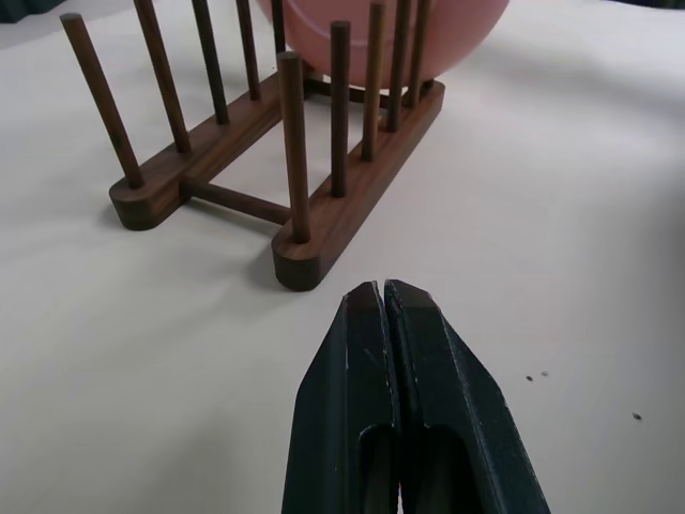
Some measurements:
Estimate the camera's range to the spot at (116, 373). Around 15.8 centimetres
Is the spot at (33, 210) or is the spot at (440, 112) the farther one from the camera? The spot at (440, 112)
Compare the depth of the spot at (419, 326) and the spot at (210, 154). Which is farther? The spot at (210, 154)
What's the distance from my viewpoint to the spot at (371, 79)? Around 20.4 centimetres
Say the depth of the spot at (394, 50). Around 22.9 centimetres
